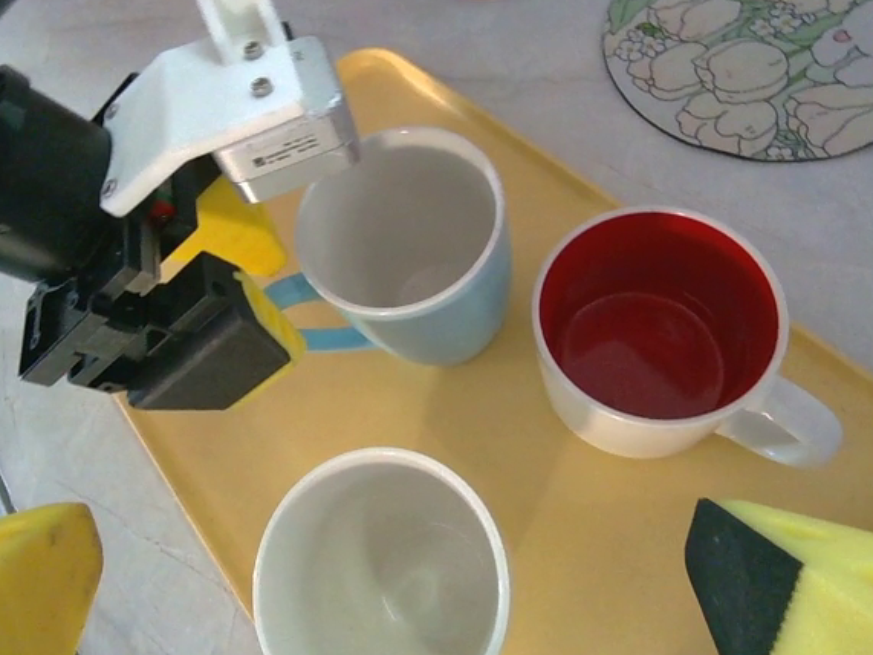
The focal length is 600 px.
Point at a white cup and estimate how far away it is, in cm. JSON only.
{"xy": [384, 580], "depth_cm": 27.0}
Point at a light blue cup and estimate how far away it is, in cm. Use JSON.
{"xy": [407, 244], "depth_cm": 28.4}
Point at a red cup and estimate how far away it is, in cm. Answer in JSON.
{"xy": [659, 311], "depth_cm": 28.3}
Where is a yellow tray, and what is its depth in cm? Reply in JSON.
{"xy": [575, 519], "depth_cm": 26.6}
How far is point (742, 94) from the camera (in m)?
0.33
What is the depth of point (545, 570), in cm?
26.1
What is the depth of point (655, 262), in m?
0.26
